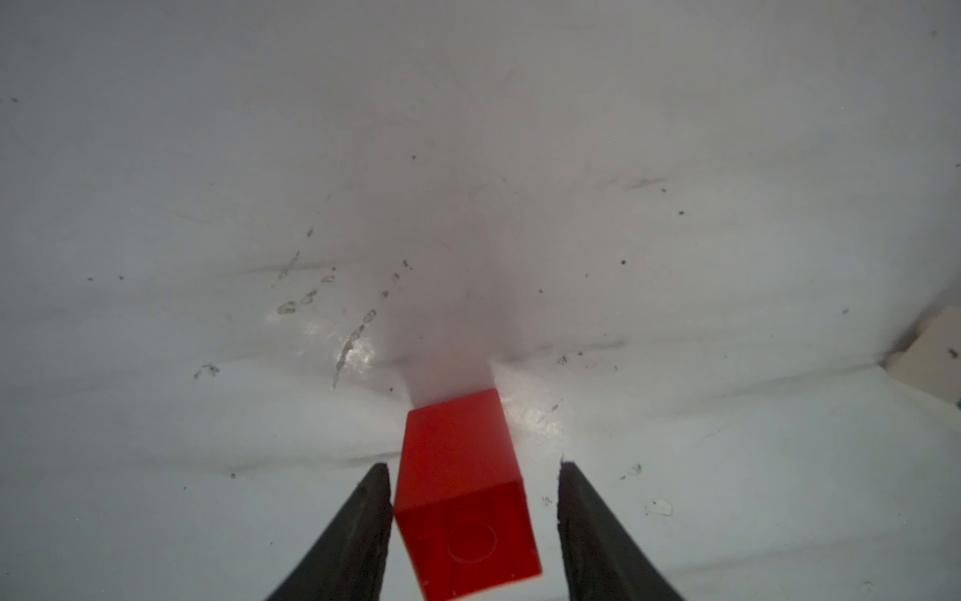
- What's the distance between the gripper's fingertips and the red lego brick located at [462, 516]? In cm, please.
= 1.2
